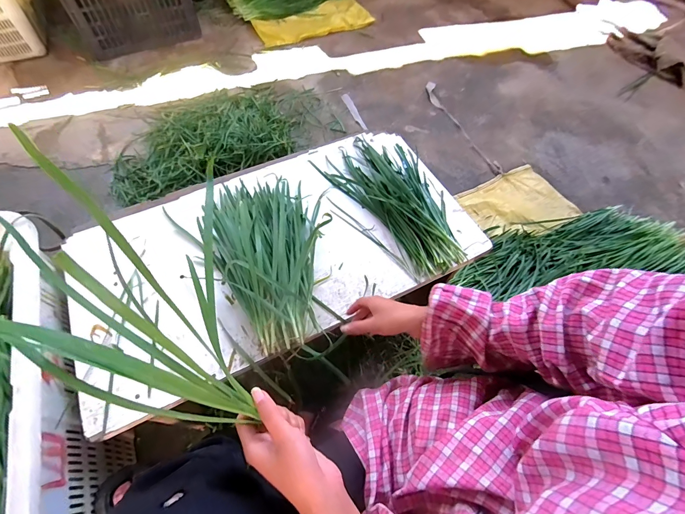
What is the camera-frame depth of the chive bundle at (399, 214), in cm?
67.4
